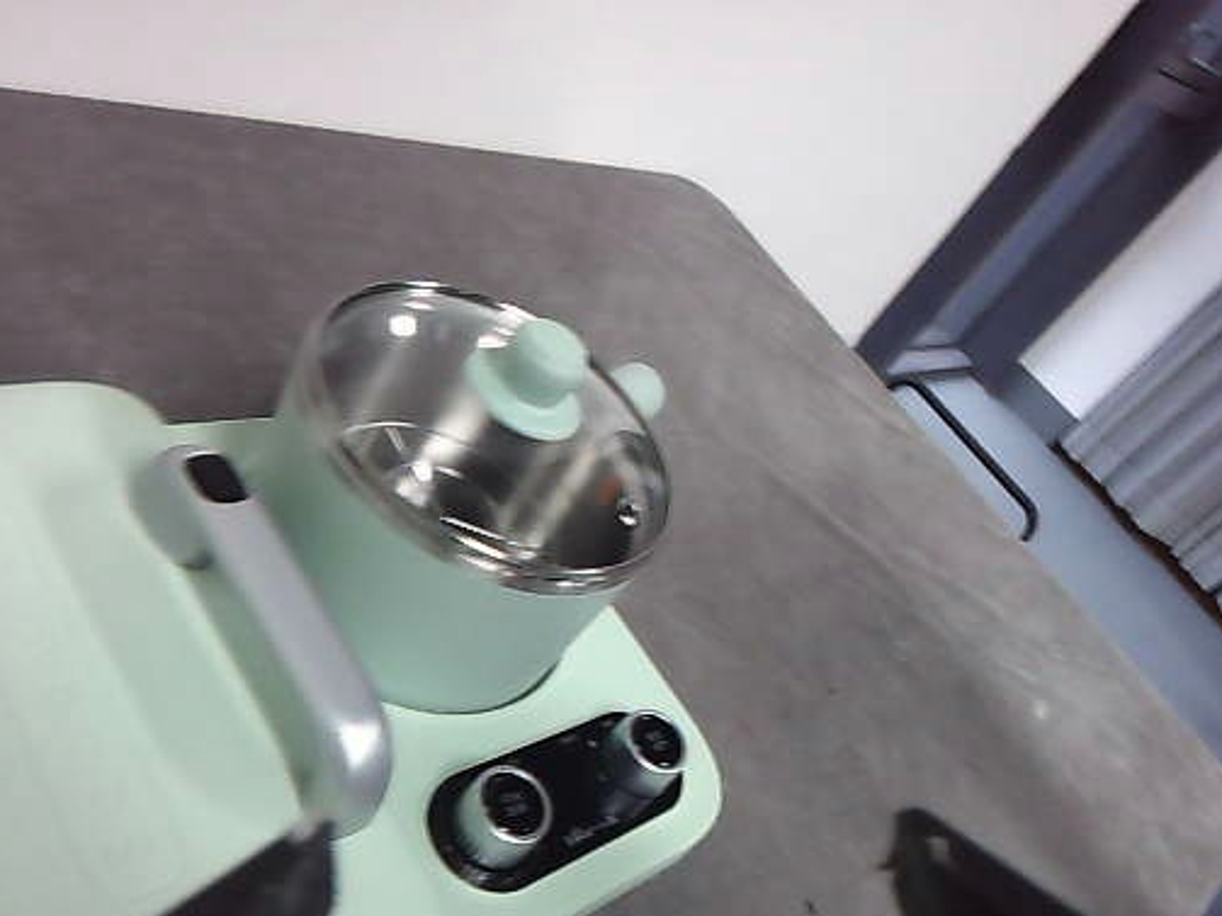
### Treating the image as a 2D array with row 0 at the bottom, is the knob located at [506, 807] in a higher-numbered row than the silver handle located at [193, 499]?
no

### From the camera's view, which side of the knob should I push, right or left, to slide it toward the silver handle?
right

### Should I advise someone starting from the silver handle to search to the left in the image for the knob?
no

